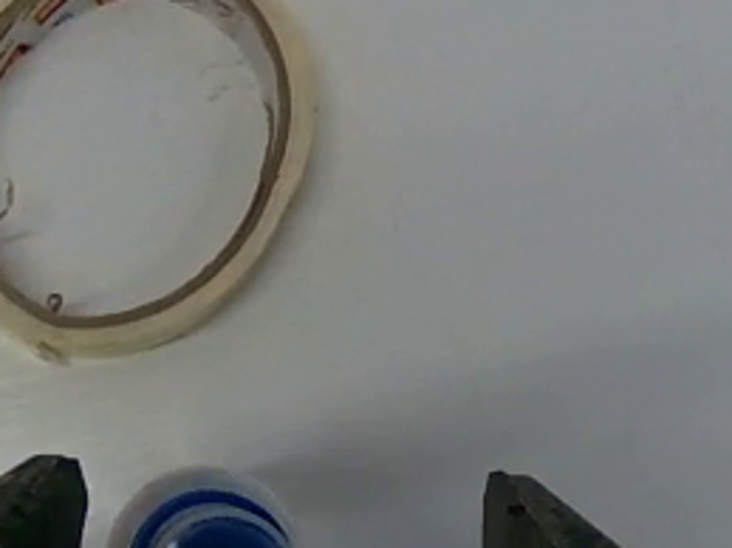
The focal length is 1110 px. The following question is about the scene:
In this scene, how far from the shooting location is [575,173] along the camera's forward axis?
0.281m

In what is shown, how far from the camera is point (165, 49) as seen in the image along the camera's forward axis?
0.270 metres

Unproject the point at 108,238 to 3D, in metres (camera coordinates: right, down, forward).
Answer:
(-0.059, -0.008, 0.255)

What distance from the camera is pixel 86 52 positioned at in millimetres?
266

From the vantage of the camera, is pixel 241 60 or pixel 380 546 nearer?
pixel 380 546

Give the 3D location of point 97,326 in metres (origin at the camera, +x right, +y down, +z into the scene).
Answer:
(-0.058, 0.011, 0.236)

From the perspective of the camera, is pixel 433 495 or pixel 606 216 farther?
pixel 606 216

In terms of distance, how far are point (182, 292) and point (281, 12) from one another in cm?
7.0

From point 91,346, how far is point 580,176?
127mm

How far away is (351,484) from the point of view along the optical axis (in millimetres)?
252

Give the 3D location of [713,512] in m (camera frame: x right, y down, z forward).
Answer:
(0.084, 0.058, 0.266)

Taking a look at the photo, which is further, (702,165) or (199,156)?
(702,165)

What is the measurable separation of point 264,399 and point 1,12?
4.14 inches

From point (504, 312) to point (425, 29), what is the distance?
7.4cm

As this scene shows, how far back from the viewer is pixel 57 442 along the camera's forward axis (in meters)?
0.242

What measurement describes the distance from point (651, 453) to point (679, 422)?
0.011m

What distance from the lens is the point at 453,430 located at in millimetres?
259

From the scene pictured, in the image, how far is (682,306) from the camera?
0.912ft

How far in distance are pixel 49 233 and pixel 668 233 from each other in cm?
15.0

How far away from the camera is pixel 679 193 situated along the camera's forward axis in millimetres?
285

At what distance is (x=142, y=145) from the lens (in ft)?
0.862
